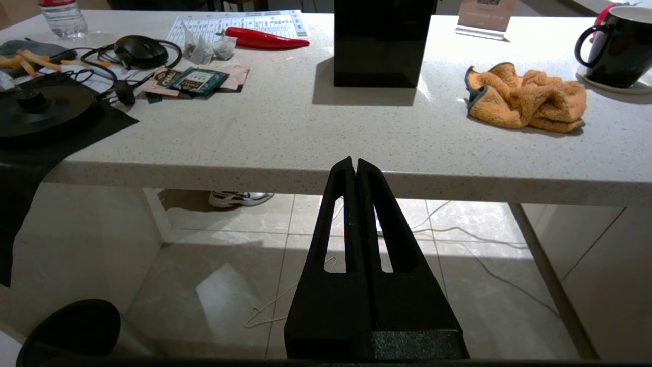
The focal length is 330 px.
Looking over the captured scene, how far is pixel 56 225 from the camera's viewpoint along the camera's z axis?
3.115 feet

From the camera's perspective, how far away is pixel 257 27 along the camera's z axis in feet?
2.46

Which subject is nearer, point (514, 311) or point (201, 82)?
point (201, 82)

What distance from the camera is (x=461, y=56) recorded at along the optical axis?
2.094 ft

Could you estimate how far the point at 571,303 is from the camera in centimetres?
116.9

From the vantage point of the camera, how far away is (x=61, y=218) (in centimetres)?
96.8

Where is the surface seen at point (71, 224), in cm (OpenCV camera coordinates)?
(-78.5, 11.0, 100.0)

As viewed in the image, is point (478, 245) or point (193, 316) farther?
point (478, 245)

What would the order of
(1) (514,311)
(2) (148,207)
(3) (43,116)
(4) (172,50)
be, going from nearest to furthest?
1. (3) (43,116)
2. (4) (172,50)
3. (1) (514,311)
4. (2) (148,207)

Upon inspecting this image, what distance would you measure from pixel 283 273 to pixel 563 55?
3.803 feet

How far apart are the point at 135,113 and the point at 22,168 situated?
14.7 cm

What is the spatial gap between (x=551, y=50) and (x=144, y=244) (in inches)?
58.69

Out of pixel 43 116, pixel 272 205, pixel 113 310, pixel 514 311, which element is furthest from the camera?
pixel 272 205

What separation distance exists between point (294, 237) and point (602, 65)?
4.060 ft

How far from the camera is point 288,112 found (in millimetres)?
475

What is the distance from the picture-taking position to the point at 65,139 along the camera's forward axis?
0.42 metres

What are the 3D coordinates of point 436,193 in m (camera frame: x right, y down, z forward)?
(0.126, 0.007, 0.389)

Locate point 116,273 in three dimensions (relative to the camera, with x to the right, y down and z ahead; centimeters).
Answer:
(-77.5, 31.1, 120.5)

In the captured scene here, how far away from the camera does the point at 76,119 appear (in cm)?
43.2

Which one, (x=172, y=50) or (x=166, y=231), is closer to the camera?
(x=172, y=50)

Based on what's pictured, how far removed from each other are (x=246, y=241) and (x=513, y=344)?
1.12m

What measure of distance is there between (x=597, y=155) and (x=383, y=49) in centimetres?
30.9

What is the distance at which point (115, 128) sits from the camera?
0.44m
